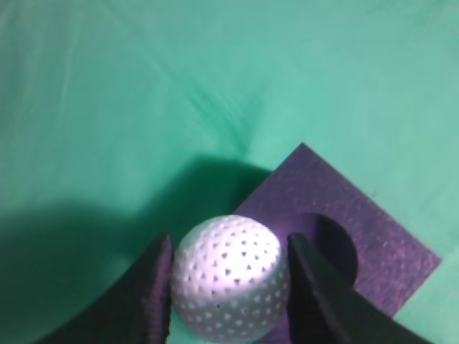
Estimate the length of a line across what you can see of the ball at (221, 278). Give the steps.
Real size ≈ 3.3 cm
Edge pixels: (172, 278), (287, 278)
Apparent size = 287 - 172 = 115 px
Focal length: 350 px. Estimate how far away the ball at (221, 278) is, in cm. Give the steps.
Distance = focal length · real size / apparent size = 350 · 3.3 / 115 = 10.0 cm
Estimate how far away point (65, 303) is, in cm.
26.4
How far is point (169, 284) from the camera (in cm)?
10.0
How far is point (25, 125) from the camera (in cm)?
31.5
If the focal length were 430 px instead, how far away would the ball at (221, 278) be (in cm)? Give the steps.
Distance = focal length · real size / apparent size = 430 · 3.3 / 115 = 12.3 cm
